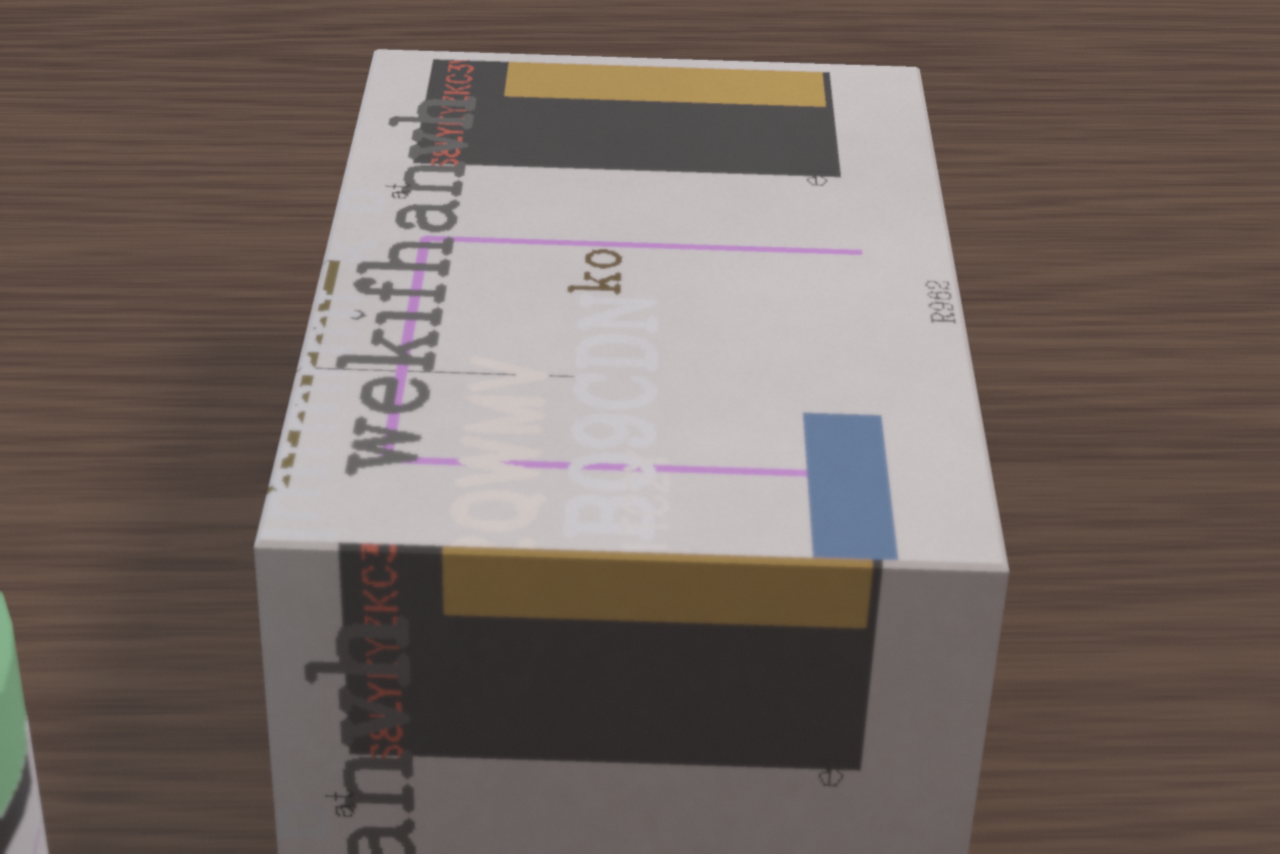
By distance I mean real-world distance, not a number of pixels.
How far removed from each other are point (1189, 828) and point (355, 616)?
14.3cm

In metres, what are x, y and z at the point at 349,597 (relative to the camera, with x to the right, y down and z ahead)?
(-0.040, 0.024, 0.333)

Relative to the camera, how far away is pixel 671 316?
37.9cm

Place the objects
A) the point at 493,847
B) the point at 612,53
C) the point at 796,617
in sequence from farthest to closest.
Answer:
the point at 612,53 → the point at 493,847 → the point at 796,617

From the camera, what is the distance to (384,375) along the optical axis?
0.363m

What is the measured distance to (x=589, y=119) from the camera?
17.03 inches

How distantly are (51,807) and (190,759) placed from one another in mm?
23

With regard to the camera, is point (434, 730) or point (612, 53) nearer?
point (434, 730)

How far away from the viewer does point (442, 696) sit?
0.343 meters

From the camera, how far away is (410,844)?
360 millimetres

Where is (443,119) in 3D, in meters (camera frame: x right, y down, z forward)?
(-0.035, -0.055, 0.431)

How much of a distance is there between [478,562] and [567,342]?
5.4cm

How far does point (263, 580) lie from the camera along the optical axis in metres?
0.332

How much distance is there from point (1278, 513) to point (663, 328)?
0.147 m

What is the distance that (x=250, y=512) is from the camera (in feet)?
1.476

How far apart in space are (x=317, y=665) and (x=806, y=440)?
0.077m

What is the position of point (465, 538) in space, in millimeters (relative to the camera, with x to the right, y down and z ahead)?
(-24, 15, 330)

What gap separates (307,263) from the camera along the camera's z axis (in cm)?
52.4

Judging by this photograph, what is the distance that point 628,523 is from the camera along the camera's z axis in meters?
0.334

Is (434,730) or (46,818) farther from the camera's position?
(46,818)

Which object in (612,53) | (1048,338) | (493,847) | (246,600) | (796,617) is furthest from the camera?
(612,53)

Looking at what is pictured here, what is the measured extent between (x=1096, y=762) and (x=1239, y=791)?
23 millimetres

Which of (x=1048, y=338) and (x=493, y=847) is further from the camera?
(x=1048, y=338)
